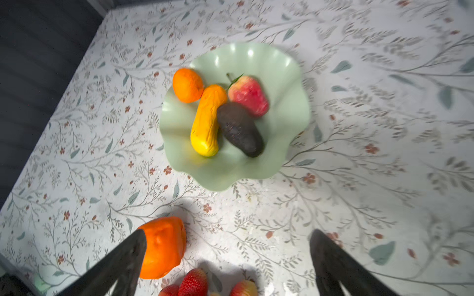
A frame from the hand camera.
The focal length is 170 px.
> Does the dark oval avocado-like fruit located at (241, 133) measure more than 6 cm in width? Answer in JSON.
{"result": false}
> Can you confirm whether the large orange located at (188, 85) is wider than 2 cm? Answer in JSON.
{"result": true}
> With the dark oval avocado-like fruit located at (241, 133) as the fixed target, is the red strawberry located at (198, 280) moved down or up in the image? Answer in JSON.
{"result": "up"}
